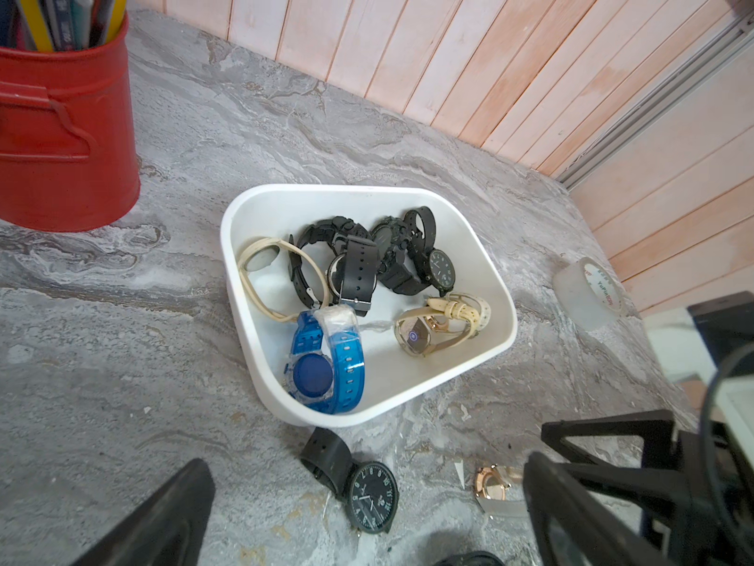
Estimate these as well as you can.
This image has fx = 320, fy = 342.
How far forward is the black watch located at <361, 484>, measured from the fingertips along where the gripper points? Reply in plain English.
Estimated 7.3cm.
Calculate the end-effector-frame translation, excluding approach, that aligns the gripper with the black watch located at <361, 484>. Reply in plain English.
Jog 0.4cm left and 11.9cm down.
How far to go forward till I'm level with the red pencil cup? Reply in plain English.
About 10.3cm, forward only.
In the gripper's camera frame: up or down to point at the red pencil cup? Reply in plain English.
Direction: up.
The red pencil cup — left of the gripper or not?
yes
